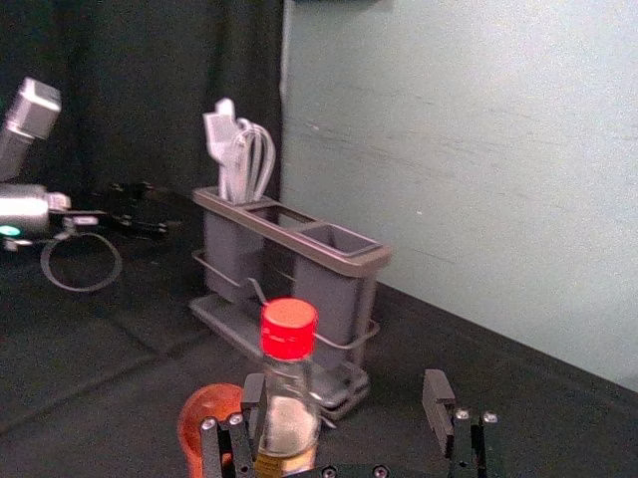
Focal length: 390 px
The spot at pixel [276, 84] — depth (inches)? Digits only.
39.7
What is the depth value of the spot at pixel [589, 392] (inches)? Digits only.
17.2
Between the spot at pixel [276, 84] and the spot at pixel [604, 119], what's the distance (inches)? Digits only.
28.2
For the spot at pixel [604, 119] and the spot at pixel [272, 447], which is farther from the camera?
spot at pixel [604, 119]
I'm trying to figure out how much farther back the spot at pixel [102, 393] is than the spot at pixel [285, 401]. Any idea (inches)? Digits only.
6.3
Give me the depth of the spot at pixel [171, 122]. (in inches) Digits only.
36.6
